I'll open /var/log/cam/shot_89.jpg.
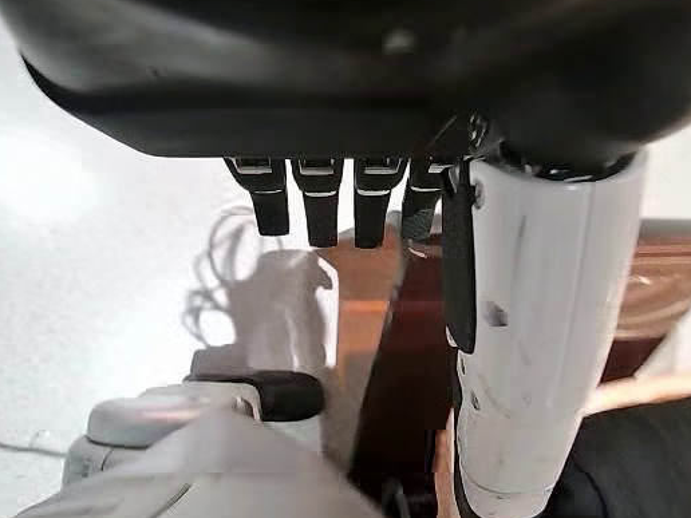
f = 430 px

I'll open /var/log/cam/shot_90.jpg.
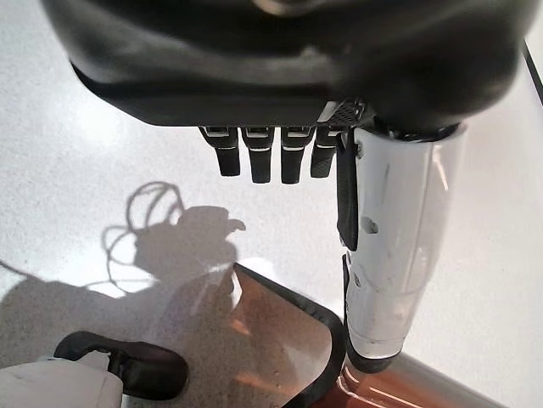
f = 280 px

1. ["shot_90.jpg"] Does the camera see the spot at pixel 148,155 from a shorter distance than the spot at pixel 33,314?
no
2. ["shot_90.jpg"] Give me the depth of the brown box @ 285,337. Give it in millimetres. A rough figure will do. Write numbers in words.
four hundred ninety-nine millimetres
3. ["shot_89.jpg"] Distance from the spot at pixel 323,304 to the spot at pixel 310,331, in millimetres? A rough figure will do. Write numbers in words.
forty-one millimetres
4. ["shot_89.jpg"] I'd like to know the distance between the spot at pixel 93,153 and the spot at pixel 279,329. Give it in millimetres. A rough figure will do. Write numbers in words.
three hundred thirty-three millimetres
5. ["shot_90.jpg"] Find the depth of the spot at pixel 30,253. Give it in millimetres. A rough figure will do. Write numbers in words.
three hundred eighty-five millimetres
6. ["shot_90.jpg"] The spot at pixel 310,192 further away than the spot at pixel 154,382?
yes
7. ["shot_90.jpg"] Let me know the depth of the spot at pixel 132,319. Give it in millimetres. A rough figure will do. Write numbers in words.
four hundred thirteen millimetres
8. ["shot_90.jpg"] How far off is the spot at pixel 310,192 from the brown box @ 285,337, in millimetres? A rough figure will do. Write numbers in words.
two hundred ninety millimetres
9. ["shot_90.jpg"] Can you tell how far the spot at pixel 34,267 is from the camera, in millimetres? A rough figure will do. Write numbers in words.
three hundred eighty-three millimetres
